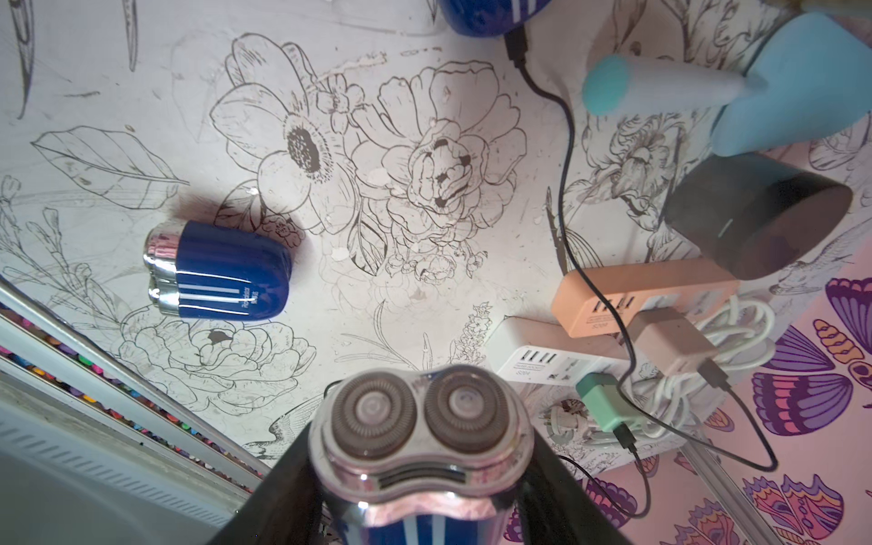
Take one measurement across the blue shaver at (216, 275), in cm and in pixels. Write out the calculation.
Physical size ~ 5.0 cm
Edges: (213, 319), (220, 227)
Size in the image = sqrt((220 - 213)**2 + (319 - 227)**2) = 92 px
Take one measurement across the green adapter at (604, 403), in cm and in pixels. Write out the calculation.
Physical size ~ 3.4 cm
Edges: (590, 414), (618, 394)
Size in the image = sqrt((618 - 590)**2 + (414 - 394)**2) = 34 px
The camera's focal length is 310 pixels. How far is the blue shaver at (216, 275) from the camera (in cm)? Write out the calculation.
Distance from the camera = focal length * physical size / size in the image = 310 * 5.0 / 92 = 16.8 cm
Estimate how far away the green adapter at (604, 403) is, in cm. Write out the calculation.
Distance from the camera = focal length * physical size / size in the image = 310 * 3.4 / 34 = 31.0 cm
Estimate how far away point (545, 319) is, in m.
0.30
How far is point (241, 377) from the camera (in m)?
0.26
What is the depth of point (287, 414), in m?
0.31
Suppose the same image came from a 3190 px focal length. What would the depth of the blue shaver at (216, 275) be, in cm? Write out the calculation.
Distance from the camera = focal length * physical size / size in the image = 3190 * 5.0 / 92 = 173.4 cm
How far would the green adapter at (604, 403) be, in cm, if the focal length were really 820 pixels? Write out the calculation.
Distance from the camera = focal length * physical size / size in the image = 820 * 3.4 / 34 = 82.0 cm
